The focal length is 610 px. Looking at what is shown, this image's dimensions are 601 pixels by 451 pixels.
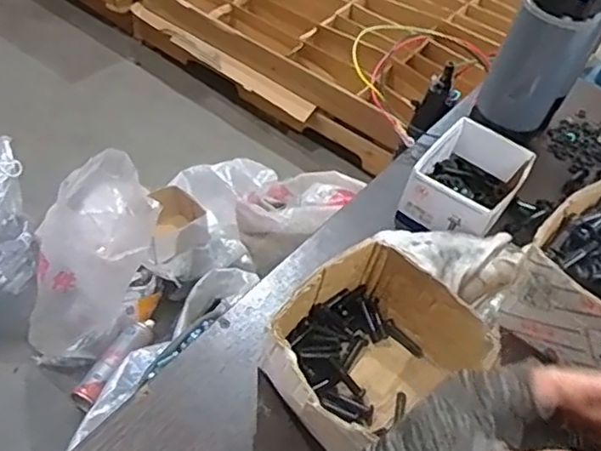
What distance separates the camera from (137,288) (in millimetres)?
1199

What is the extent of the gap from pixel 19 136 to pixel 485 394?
143.7 cm

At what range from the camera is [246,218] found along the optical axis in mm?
942

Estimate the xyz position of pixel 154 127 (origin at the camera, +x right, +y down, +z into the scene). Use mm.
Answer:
(-412, -277, 1710)

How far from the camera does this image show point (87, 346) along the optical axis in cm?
111.4

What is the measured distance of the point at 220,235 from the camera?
132.2 centimetres

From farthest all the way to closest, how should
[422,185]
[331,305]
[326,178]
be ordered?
[326,178] → [422,185] → [331,305]

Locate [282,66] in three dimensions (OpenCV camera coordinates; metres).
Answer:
(-0.047, -0.415, 1.607)

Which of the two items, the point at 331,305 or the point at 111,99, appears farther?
the point at 111,99

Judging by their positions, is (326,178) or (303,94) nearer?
(326,178)

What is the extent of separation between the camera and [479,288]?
0.557 m

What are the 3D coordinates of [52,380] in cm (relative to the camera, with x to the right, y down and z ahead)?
(-45.6, 28.5, 110.5)

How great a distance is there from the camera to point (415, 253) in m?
0.564

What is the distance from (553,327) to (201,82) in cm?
148.3

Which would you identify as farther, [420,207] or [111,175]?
[111,175]

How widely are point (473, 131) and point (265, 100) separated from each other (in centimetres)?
110.5

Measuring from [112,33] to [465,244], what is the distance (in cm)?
158.4

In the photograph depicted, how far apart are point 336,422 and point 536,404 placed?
0.455 ft

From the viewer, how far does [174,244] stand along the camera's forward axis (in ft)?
4.054

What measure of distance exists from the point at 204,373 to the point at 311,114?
1198 mm

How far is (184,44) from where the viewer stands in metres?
1.748

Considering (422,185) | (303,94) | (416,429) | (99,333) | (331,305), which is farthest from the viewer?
(303,94)

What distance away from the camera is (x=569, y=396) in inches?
12.48
